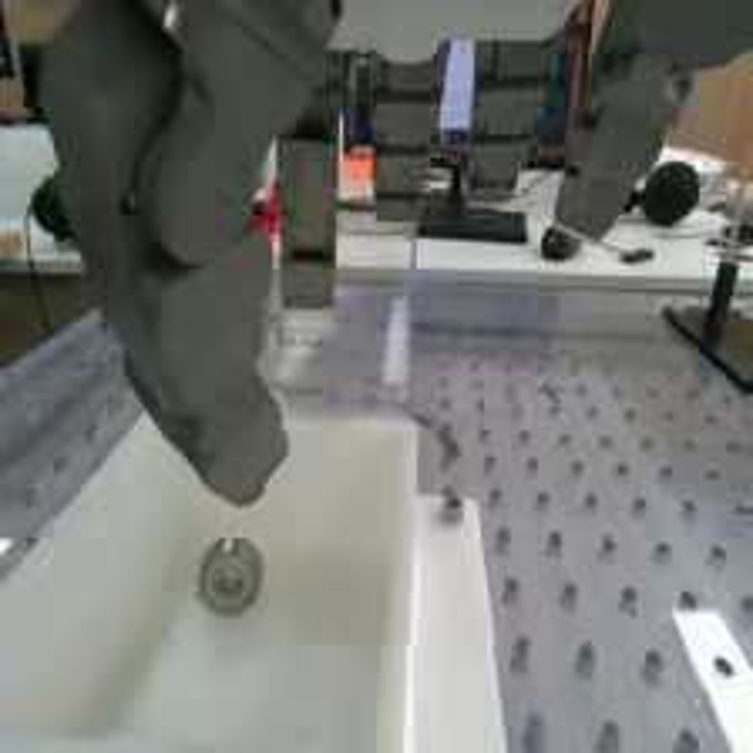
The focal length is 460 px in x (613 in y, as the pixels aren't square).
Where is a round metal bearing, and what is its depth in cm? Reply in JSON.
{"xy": [230, 576], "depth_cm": 18.5}
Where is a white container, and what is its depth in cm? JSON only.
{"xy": [344, 489], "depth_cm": 17.6}
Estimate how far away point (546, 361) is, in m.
0.357
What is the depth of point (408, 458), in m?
0.164
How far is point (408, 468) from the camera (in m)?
0.162
